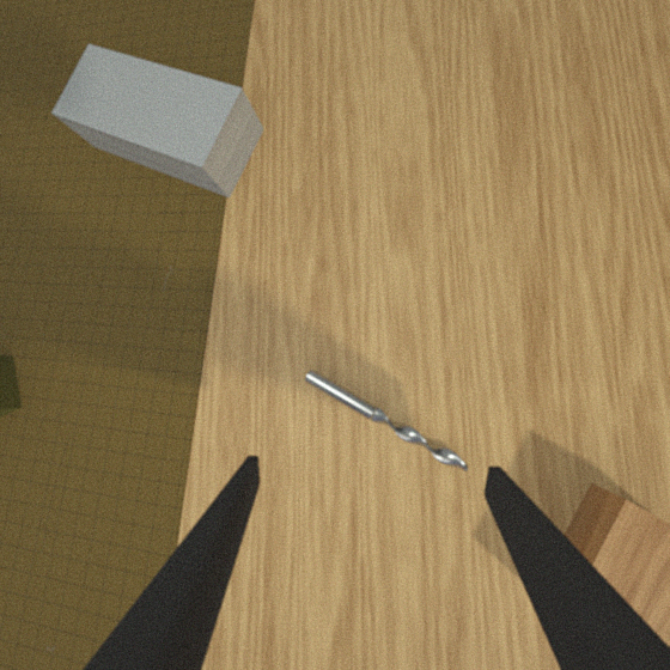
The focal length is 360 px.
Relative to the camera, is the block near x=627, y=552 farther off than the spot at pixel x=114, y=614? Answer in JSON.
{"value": false}

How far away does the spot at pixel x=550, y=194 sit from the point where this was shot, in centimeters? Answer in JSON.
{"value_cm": 15.5}

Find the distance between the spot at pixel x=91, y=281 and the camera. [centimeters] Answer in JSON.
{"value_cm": 19.2}

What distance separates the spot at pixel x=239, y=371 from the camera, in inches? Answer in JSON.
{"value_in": 6.7}

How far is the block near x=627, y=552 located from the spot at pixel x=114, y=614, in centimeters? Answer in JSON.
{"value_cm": 20.5}

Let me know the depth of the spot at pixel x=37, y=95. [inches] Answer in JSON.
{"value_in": 8.7}

